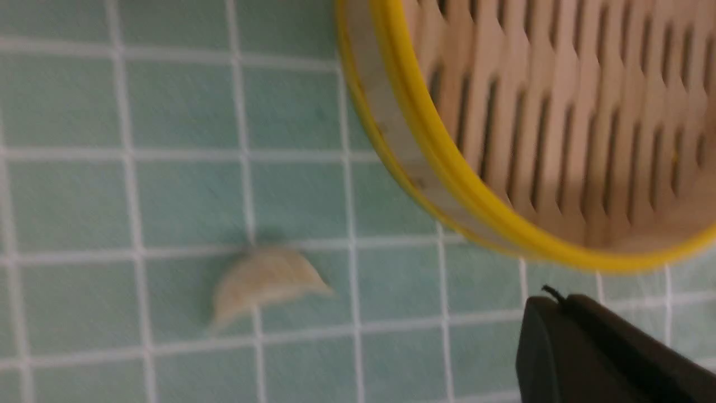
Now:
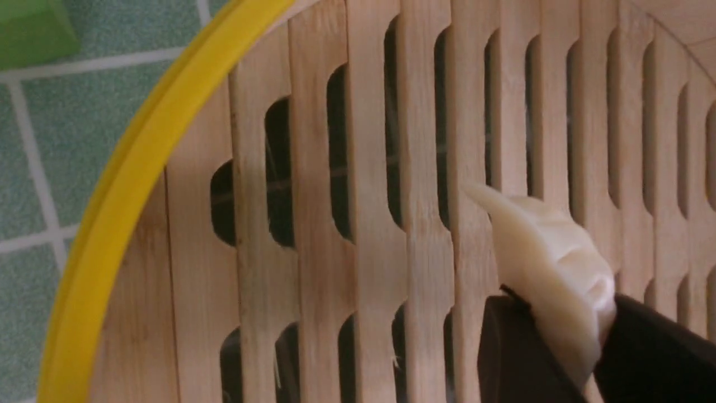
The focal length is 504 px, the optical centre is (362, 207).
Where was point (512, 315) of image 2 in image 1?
on the gripper
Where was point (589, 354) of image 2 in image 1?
on the gripper
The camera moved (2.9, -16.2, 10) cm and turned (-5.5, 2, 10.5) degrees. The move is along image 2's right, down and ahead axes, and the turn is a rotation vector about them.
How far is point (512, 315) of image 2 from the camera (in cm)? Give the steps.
In image 1: it moves with the camera, so can't triangulate
Estimated depth ≈ 10.3 cm
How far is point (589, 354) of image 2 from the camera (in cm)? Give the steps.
In image 1: it moves with the camera, so can't triangulate
Estimated depth ≈ 10.0 cm
